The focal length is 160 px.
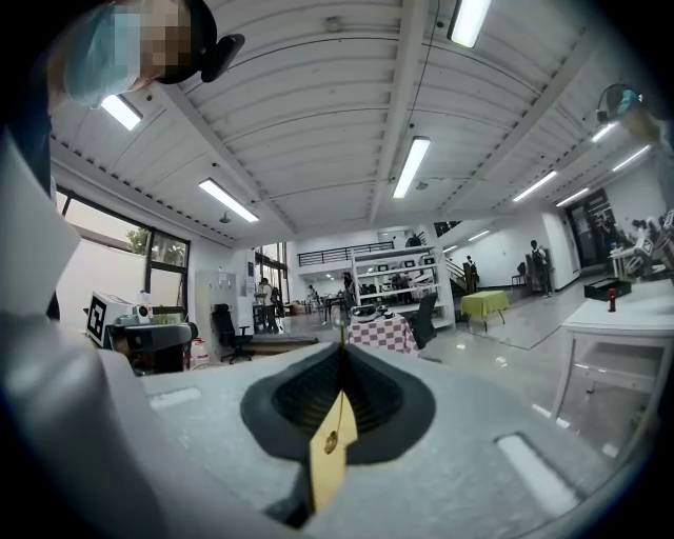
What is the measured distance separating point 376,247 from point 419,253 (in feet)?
5.335

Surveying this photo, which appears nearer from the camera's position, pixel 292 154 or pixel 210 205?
pixel 292 154

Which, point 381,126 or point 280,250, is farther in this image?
point 280,250

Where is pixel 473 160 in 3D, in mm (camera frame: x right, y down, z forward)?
(2351, -1859, 1982)

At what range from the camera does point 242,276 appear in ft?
14.961

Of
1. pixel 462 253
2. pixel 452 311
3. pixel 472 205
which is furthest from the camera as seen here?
pixel 462 253

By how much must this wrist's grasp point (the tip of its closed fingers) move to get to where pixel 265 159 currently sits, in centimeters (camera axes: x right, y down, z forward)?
(-100.2, -153.1, 173.7)

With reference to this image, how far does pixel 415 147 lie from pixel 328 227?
9.676 ft

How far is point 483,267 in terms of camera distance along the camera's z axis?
14.086 feet

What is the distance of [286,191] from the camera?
2.613 meters

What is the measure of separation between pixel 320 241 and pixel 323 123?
398.3cm

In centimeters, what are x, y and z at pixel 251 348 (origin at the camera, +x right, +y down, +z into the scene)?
(-202.8, 190.6, 316.8)

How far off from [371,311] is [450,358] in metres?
1.442

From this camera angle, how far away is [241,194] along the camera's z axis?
2.423 meters

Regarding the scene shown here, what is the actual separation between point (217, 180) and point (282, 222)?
5.435 feet

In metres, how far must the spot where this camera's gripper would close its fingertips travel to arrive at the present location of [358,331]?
1.733

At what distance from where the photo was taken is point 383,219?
4007 mm

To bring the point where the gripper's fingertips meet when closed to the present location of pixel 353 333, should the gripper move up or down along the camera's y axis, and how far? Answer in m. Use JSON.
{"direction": "down", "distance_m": 0.691}

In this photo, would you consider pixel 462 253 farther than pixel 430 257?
Yes

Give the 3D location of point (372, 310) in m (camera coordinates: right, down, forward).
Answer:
(0.392, 0.516, 1.827)

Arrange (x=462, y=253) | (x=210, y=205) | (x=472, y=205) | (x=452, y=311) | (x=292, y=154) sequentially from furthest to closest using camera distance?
(x=462, y=253), (x=472, y=205), (x=452, y=311), (x=210, y=205), (x=292, y=154)

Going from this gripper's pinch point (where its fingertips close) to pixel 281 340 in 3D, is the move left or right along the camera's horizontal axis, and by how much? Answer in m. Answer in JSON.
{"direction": "left", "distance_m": 1.315}

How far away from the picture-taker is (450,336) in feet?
8.477

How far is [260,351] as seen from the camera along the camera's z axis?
313.0 cm

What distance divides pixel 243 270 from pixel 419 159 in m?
5.253

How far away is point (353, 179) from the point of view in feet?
8.343

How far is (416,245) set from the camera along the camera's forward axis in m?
3.384
